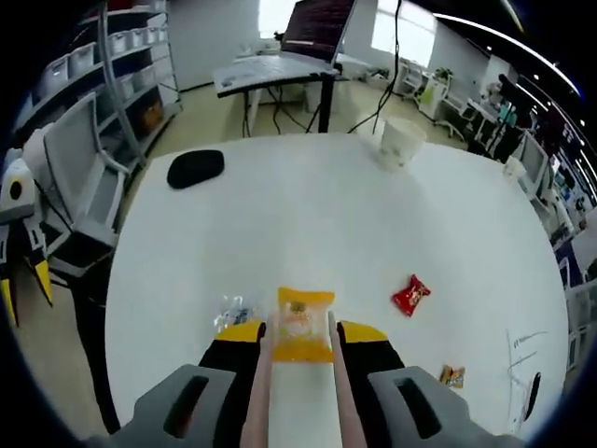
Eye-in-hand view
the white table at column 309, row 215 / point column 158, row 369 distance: 25.7 centimetres
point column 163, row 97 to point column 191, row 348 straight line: 354.2 centimetres
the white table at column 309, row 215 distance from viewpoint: 24.3 centimetres
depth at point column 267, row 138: 33.8 centimetres
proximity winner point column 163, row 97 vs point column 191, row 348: Point column 191, row 348
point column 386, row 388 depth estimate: 4.4 centimetres
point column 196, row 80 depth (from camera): 275.5 centimetres
